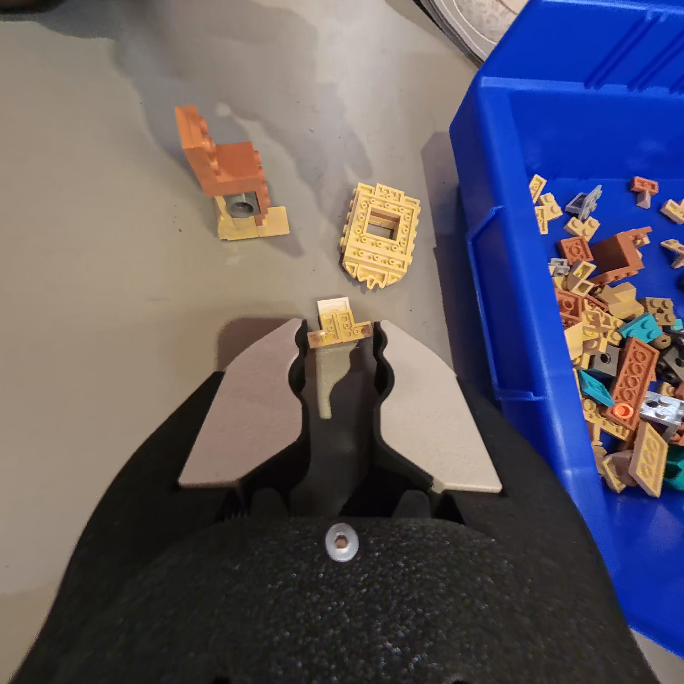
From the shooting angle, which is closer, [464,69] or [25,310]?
[25,310]

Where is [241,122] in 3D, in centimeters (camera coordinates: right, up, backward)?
(-5.8, 12.7, -16.6)

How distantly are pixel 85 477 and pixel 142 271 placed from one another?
3.76 inches

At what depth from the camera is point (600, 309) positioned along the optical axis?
16.0cm

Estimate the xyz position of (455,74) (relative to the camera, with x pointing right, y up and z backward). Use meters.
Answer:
(0.077, 0.180, -0.193)

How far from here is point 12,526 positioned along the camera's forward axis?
116 mm

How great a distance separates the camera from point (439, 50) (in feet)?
0.642

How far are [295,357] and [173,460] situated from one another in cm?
4.7

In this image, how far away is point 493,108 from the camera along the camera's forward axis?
12.4cm

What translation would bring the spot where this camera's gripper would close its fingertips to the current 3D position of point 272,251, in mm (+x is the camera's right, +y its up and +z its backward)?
(-37, 40, -9)

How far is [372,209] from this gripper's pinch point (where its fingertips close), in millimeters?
64

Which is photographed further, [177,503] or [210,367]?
[210,367]

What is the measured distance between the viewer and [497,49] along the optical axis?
0.381 feet

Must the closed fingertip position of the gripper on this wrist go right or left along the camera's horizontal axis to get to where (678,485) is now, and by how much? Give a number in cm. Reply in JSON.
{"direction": "right", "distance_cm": 16.2}

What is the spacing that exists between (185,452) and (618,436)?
0.651 feet

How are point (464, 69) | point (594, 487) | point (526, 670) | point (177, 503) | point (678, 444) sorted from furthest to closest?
1. point (464, 69)
2. point (678, 444)
3. point (594, 487)
4. point (177, 503)
5. point (526, 670)

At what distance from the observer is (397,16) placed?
0.196m

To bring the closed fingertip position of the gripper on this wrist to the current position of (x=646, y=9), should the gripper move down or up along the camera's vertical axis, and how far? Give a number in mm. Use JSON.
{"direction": "up", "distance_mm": 115}

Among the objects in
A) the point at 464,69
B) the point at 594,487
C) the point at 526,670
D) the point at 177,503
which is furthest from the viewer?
the point at 464,69

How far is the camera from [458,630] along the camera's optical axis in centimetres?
4.1

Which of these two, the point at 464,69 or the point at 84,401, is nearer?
the point at 84,401

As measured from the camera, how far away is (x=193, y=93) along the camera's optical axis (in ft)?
0.542

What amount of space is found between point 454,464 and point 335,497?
85mm

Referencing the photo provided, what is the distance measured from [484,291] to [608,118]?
116 mm

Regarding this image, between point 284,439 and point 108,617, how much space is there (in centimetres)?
3.9

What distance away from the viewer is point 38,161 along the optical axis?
14.6cm

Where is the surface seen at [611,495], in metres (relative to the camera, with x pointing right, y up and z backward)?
(0.134, -0.076, -0.142)
